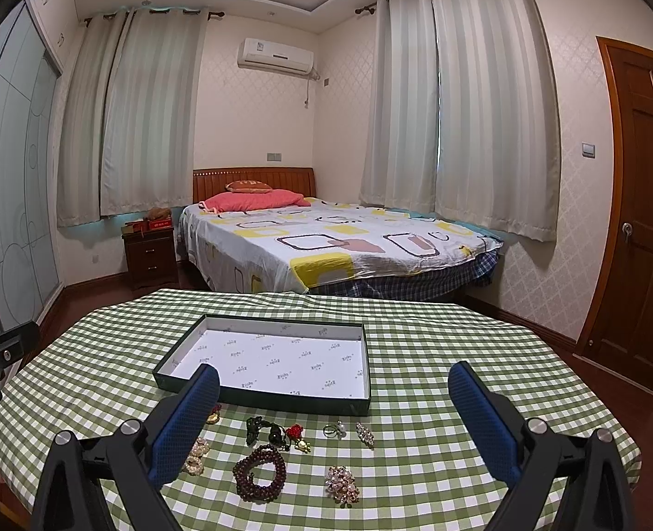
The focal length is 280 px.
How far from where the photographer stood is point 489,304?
171.1 cm

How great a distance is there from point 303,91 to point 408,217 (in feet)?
6.910

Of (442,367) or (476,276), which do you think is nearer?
(442,367)

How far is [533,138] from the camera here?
1.206 m

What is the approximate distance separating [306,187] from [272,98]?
1133mm

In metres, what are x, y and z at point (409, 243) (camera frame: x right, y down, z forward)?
(0.379, -0.103, 1.264)

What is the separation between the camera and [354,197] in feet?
8.965

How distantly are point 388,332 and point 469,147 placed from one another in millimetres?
1614

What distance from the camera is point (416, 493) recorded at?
0.729ft

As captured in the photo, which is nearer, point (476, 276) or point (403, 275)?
point (403, 275)

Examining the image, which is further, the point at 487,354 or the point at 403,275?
the point at 403,275

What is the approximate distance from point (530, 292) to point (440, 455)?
5.446 feet

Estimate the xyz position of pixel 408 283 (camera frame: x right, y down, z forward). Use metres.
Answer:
(0.330, 0.070, 1.110)

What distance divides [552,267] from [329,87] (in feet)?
9.209

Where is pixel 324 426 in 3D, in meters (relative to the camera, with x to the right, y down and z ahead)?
(-0.003, 0.211, 0.330)

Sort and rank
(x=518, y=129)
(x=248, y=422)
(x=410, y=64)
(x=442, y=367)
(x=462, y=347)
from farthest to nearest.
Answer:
(x=410, y=64)
(x=518, y=129)
(x=462, y=347)
(x=442, y=367)
(x=248, y=422)

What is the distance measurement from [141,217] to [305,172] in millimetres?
1846

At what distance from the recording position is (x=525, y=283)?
148.1 centimetres

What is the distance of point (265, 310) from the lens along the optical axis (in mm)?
648

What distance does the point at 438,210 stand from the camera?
6.332ft

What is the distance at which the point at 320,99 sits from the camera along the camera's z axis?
290.7 cm

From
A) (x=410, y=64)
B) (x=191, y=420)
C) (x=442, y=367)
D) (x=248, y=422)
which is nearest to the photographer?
(x=191, y=420)

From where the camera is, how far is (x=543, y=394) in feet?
1.143
